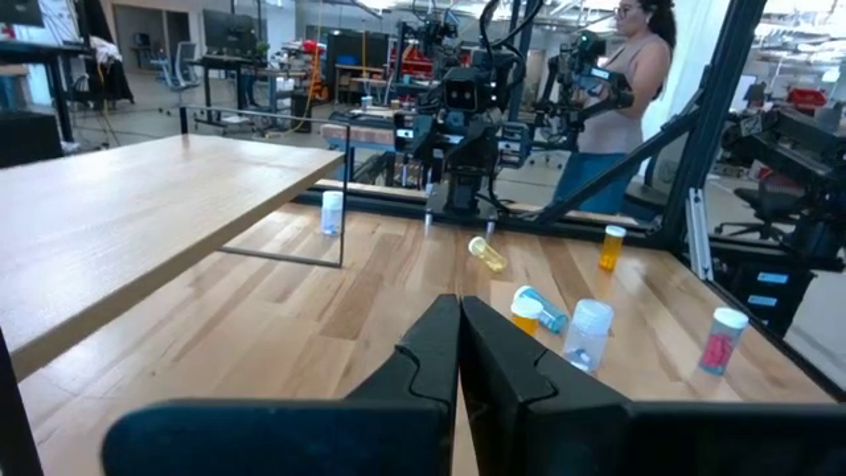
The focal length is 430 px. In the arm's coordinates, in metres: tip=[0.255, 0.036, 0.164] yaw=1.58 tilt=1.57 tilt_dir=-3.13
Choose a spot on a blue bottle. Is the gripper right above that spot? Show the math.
Blue bottle: pixel (553, 317)
Where the gripper would land: below the picture
Offset right in the picture ≈ 0.139 m
Offset up in the picture ≈ 0.306 m
Picture right, in the arm's axes = (cos(yaw), sin(yaw)) = (cos(1.58), sin(1.58)) = (-0.009, 1.000)
Picture up, in the arm's axes = (-sin(yaw), cos(yaw)) = (-1.000, -0.009)
Move = offset right · picture right + offset up · picture up = 0.139 · (-0.009, 1.000) + 0.306 · (-1.000, -0.009) = (-0.307, 0.136) m
Target = tip + move = (0.255, 0.036) + (-0.307, 0.136) = (-0.052, 0.172) m
Distance to move = √((-0.307)² + 0.136²) = 0.336 m
Lined up (within 0.02 m)? 0.336 ≥ 0.02, so no
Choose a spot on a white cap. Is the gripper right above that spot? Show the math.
White cap: pixel (595, 312)
Where the gripper would land: below the picture
Offset right in the picture ≈ 0.149 m
Offset up in the picture ≈ 0.238 m
Picture right, in the arm's axes = (cos(yaw), sin(yaw)) = (cos(1.58), sin(1.58)) = (-0.009, 1.000)
Picture up, in the arm's axes = (-sin(yaw), cos(yaw)) = (-1.000, -0.009)
Move = offset right · picture right + offset up · picture up = 0.149 · (-0.009, 1.000) + 0.238 · (-1.000, -0.009) = (-0.239, 0.147) m
Target = tip + move = (0.255, 0.036) + (-0.239, 0.147) = (0.016, 0.183) m
Distance to move = √((-0.239)² + 0.147²) = 0.281 m
Lined up (within 0.02 m)? 0.281 ≥ 0.02, so no
